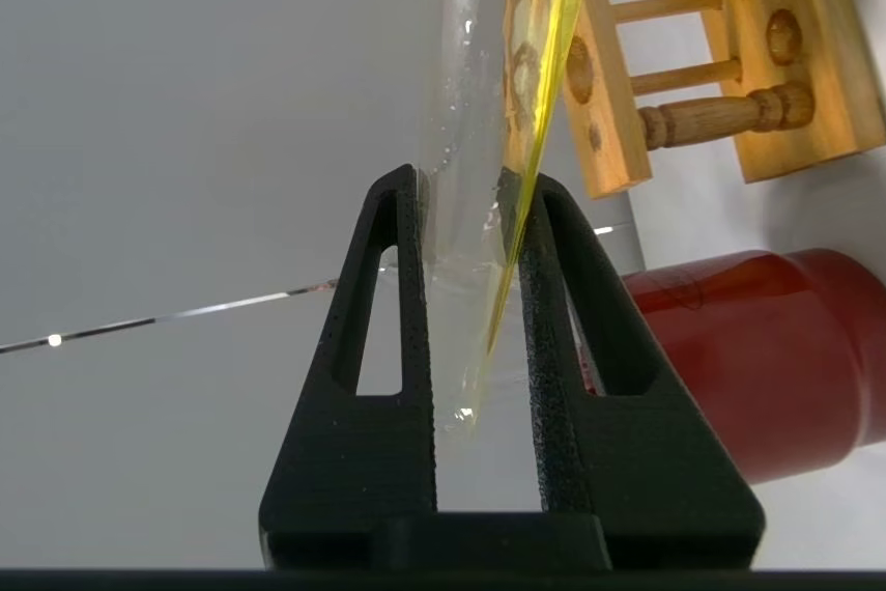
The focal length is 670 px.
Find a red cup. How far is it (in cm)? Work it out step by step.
Location: (780, 330)
Edges: (743, 253), (837, 461)
Apparent size = sqrt((837 - 743)^2 + (461 - 253)^2) = 228 px
True size ≈ 7.3 cm
Depth = focal length * true size / apparent size = 670 * 7.3 / 228 = 21.5 cm
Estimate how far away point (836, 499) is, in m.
0.28
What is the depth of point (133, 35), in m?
0.43
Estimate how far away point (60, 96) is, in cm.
42.1
